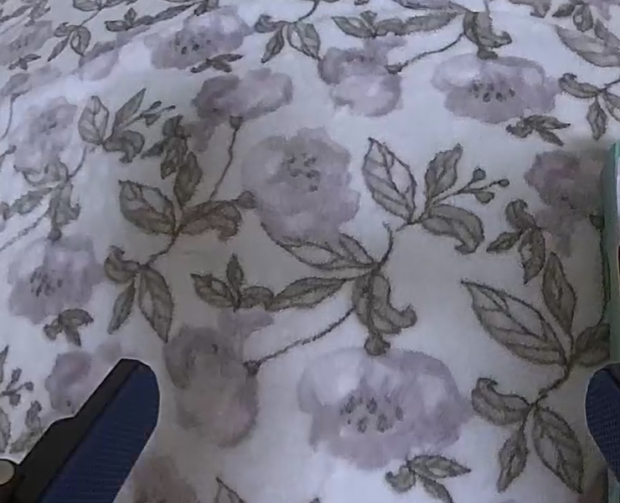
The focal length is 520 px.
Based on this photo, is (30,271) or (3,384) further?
(30,271)

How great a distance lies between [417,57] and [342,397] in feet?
0.687

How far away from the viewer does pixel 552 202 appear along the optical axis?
24.8 cm

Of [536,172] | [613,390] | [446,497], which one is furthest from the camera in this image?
[536,172]

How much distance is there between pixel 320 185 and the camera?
0.279 metres

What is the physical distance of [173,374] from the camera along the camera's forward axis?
0.824ft

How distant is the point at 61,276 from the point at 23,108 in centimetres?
16.8

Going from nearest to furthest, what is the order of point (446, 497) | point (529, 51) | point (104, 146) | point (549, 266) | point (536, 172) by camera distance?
point (446, 497) → point (549, 266) → point (536, 172) → point (529, 51) → point (104, 146)

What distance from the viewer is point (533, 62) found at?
0.285 metres

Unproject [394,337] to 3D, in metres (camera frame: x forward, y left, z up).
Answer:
(0.238, -0.039, -0.041)

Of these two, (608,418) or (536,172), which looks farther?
(536,172)

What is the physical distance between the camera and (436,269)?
0.247m

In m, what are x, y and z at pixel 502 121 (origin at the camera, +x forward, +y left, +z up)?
(0.273, -0.109, 0.074)

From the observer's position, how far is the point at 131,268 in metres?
0.281

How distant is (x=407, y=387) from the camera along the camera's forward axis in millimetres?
227

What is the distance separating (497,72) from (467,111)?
0.125 feet

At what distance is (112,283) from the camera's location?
0.279 metres

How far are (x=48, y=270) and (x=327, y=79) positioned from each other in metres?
0.212

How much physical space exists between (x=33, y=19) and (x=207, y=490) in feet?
1.483

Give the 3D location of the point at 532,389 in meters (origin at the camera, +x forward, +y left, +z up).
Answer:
(0.215, -0.100, -0.065)

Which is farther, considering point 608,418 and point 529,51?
point 529,51

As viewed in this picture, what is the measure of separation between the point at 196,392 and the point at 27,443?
0.115 meters

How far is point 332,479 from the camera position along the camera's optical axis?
8.54 inches
